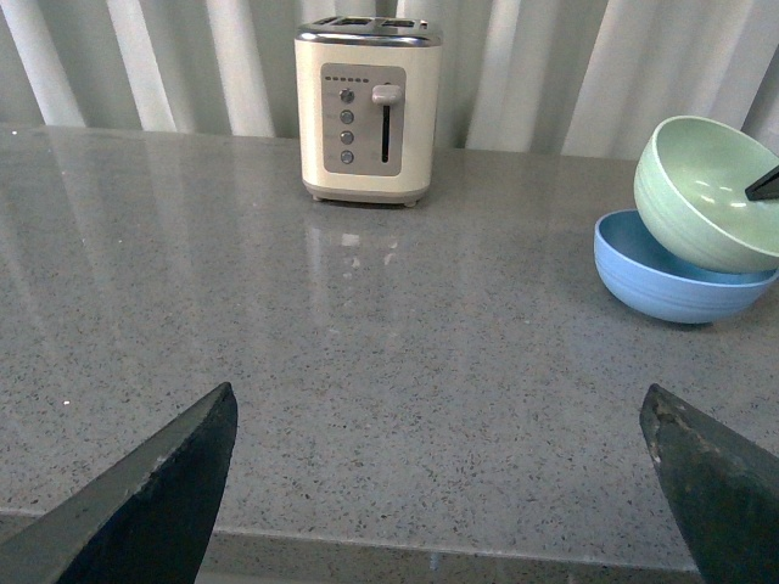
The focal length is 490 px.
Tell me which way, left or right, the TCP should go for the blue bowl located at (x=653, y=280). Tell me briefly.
My answer: right.

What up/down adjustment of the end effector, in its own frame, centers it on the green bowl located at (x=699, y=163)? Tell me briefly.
The gripper should go 1.4 inches down.

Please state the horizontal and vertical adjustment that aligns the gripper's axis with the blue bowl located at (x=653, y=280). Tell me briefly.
Go 7.1 inches right and 3.6 inches down.

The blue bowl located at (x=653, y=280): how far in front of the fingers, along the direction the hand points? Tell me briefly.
Approx. 9.0 inches.

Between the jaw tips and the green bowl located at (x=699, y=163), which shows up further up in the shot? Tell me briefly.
In the shot, the green bowl located at (x=699, y=163) appears further up.

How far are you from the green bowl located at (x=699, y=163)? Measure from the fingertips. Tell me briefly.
approx 16.6 inches

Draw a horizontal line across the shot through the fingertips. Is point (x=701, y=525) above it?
No.

